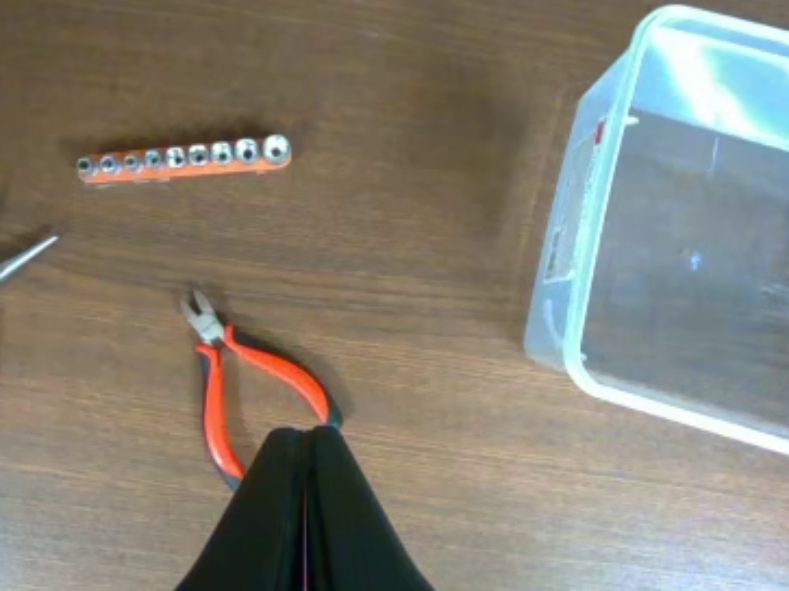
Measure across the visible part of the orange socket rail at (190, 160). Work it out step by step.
Physical span ≈ 12.1 cm
Opposite edges: (77, 170), (289, 152)
Span in pixels = √((289 − 77)² + (170 − 152)²) = 213 px
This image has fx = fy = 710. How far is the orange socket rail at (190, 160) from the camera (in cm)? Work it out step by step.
Depth = focal length × physical span ÷ span in pixels = 710 × 12.1 ÷ 213 = 40.3 cm
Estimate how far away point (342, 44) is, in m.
0.425
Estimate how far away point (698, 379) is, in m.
0.397
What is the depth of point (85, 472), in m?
0.385
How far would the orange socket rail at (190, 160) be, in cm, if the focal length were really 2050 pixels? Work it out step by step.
Depth = focal length × physical span ÷ span in pixels = 2050 × 12.1 ÷ 213 = 116.5 cm
